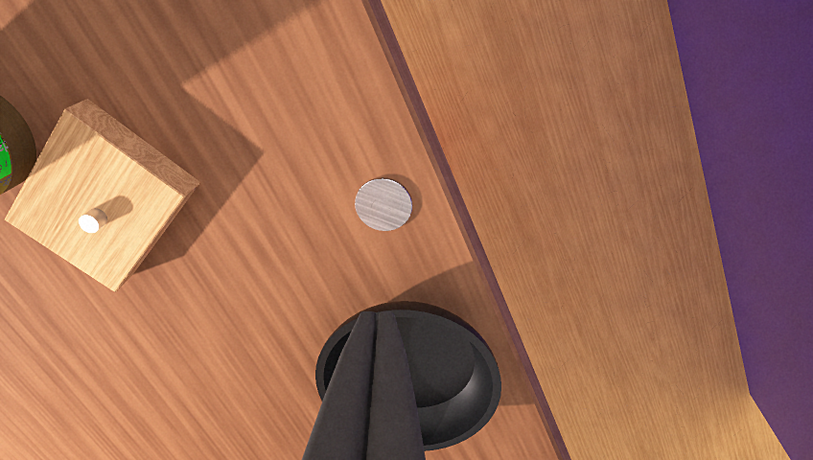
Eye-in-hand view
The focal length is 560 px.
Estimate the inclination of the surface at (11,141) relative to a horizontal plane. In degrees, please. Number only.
89
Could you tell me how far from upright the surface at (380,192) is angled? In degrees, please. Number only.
90
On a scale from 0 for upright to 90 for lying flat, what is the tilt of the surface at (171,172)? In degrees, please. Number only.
0
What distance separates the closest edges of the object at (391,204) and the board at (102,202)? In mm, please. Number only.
68
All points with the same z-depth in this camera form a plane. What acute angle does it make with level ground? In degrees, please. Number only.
28
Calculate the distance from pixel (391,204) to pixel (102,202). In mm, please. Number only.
122
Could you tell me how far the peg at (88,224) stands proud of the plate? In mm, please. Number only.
7
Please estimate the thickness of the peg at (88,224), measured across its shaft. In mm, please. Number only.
8
